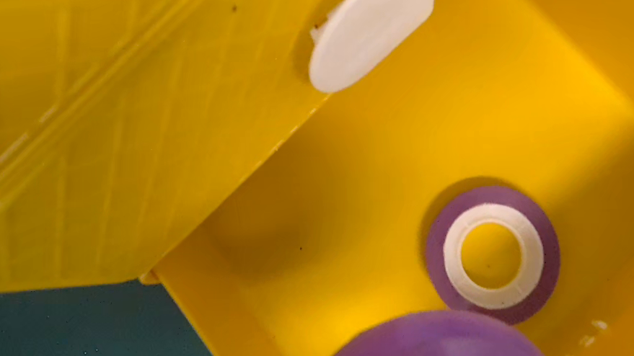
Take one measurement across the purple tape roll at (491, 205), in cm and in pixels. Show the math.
Physical span ~ 5.2 cm
Edge pixels: (428, 234), (559, 268)
Span in the image = sqrt((559 - 428)**2 + (268 - 234)**2) = 135 px
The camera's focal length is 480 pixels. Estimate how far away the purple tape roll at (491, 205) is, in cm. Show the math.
Depth = focal length * physical span / span in the image = 480 * 5.2 / 135 = 18.5 cm
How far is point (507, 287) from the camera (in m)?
0.192
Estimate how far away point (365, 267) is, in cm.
20.4
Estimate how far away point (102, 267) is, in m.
0.122
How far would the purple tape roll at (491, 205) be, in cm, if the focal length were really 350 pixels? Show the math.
Depth = focal length * physical span / span in the image = 350 * 5.2 / 135 = 13.5 cm
